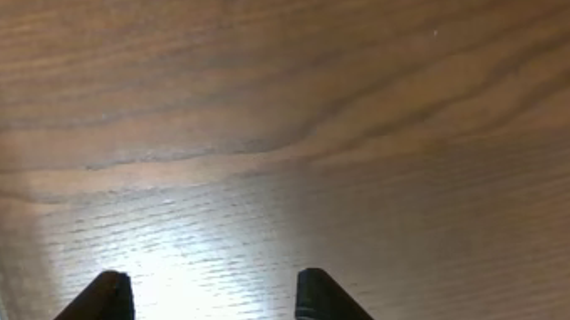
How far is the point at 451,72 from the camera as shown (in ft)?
0.978

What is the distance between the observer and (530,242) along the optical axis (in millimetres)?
327

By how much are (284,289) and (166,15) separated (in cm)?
17.1

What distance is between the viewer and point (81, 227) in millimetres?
313

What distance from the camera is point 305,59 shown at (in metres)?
0.292

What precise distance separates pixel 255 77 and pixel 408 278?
0.477 feet

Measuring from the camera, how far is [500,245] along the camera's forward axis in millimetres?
327

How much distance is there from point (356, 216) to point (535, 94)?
114mm

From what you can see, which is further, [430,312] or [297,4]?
[430,312]

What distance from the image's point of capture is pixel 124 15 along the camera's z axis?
28.0 cm

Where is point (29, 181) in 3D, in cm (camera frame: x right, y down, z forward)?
(-15.0, 1.3, 30.4)

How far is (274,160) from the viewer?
1.007ft

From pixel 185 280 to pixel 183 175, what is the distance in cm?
6.6

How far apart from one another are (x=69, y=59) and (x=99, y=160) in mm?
60

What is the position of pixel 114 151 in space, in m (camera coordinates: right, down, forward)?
(-0.097, -0.005, 0.301)

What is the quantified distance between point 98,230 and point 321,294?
0.258 metres

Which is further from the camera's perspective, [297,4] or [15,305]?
[15,305]

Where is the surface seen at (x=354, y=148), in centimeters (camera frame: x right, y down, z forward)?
(3.7, -0.7, 30.7)

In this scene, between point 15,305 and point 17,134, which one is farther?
point 15,305

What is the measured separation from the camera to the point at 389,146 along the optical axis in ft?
1.010

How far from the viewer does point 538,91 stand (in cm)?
30.3
